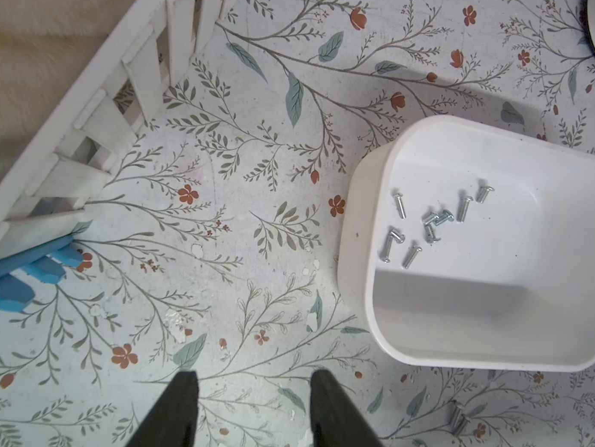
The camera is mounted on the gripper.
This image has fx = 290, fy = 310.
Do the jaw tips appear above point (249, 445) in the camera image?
yes
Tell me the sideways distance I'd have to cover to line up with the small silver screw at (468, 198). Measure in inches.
right 7.7
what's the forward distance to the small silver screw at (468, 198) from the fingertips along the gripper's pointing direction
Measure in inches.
7.5
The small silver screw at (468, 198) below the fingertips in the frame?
no
